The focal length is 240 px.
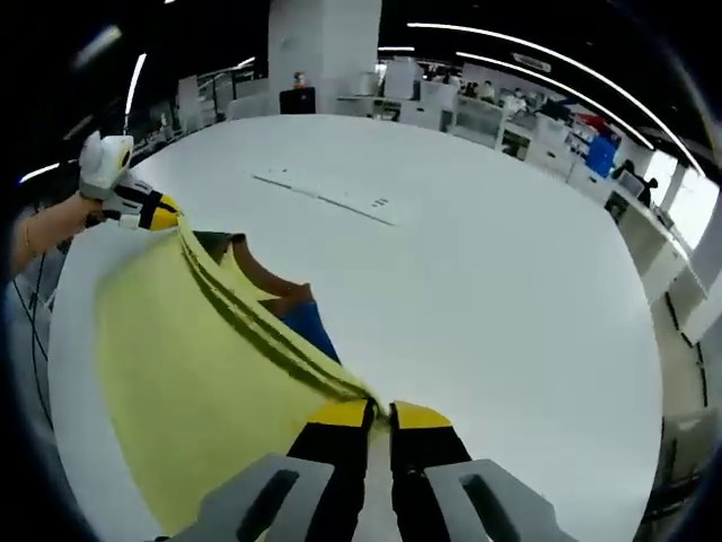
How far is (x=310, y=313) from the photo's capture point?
17.0cm

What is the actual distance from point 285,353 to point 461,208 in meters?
0.277

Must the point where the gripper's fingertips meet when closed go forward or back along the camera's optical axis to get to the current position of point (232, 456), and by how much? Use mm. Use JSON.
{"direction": "back", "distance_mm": 31}

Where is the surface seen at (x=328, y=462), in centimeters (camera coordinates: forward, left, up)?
(6.1, 1.4, -5.4)

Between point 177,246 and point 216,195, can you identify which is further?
point 216,195

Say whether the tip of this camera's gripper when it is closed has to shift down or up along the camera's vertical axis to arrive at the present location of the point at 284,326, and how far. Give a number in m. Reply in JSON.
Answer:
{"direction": "up", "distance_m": 0.032}

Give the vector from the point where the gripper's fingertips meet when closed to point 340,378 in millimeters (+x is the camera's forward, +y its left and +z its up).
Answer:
(0, 30, 5)

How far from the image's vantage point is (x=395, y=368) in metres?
0.152

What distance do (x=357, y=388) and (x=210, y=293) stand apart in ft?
0.487

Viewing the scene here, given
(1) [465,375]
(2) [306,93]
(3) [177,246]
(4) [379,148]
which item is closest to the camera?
(1) [465,375]

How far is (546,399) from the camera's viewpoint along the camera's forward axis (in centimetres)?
13.3

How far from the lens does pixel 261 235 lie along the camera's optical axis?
0.238 meters

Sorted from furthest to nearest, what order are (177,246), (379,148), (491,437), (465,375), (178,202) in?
(379,148), (178,202), (177,246), (465,375), (491,437)

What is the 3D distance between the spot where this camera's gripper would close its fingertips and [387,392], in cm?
1.6

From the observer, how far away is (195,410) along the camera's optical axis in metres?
0.108

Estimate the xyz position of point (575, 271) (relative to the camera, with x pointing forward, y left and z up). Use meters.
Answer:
(0.231, -0.265, 0.025)

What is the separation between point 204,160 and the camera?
1.537 feet

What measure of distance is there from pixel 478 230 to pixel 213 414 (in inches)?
12.25

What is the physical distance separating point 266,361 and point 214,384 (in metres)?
0.042

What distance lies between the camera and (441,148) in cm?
49.9

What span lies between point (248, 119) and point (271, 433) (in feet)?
5.207

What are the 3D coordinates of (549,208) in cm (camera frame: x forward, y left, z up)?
(34.6, -33.5, 15.7)

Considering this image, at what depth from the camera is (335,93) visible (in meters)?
2.036

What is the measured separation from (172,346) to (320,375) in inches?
5.00

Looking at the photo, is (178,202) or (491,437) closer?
(491,437)

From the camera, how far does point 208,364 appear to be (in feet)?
0.432

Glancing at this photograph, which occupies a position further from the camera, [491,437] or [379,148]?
[379,148]
